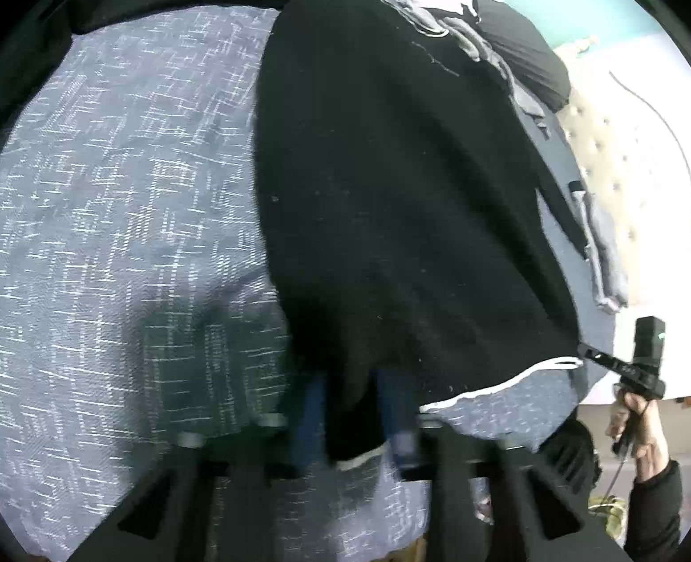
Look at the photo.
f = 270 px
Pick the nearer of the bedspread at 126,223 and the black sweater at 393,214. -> bedspread
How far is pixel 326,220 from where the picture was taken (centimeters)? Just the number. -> 13.4
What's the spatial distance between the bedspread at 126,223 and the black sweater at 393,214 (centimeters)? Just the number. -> 14.5
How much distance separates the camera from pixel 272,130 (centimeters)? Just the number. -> 13.9
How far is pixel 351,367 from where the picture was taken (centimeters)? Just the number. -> 11.5
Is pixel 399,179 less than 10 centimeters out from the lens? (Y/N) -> N.
